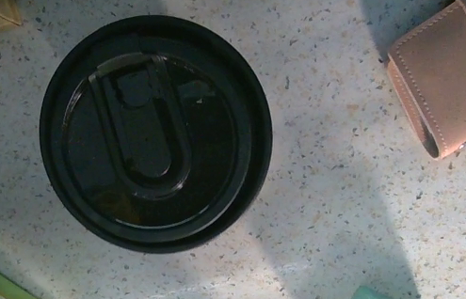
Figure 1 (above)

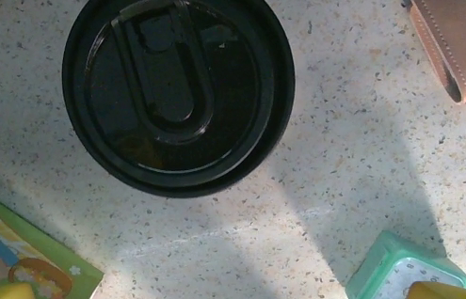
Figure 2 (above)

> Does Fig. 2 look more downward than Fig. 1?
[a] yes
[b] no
a
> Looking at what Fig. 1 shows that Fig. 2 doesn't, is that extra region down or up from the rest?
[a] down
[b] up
b
